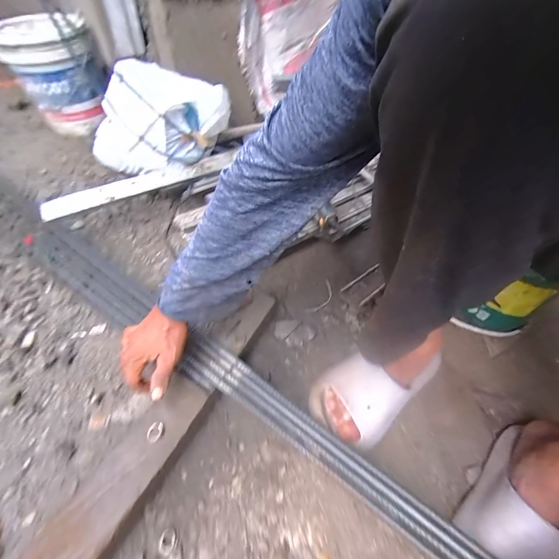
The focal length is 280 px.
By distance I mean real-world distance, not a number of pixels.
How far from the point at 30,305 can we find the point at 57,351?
0.145 metres

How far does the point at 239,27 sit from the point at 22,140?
2.848ft

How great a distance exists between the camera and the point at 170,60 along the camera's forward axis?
2.574 ft

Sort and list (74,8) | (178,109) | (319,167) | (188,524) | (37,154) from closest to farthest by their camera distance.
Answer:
(319,167), (188,524), (178,109), (37,154), (74,8)

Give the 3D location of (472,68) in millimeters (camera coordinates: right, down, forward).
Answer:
(97, -106, 140)

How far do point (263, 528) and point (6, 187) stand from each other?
108.8 cm

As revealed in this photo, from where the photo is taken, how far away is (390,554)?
362 mm

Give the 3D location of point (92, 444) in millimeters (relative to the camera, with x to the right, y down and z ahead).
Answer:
(-291, 256, 436)

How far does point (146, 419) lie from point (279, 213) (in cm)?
34.8

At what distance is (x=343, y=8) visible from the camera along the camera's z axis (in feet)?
0.648

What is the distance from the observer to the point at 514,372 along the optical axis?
535mm

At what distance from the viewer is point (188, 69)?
839 millimetres

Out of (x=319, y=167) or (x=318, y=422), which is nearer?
(x=319, y=167)

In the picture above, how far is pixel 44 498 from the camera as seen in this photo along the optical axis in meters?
0.387

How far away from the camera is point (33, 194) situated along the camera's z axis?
2.767 ft

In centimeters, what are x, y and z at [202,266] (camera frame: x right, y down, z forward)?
(-10.3, -1.8, 37.7)

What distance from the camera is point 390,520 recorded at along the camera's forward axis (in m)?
0.332

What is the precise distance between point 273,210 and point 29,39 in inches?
45.70

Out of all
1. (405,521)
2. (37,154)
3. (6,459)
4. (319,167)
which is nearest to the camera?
(319,167)

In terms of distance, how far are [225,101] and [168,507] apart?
0.885 m

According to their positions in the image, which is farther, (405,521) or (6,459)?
(6,459)

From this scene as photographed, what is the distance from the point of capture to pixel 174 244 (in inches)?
29.43

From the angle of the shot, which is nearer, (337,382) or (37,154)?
(337,382)
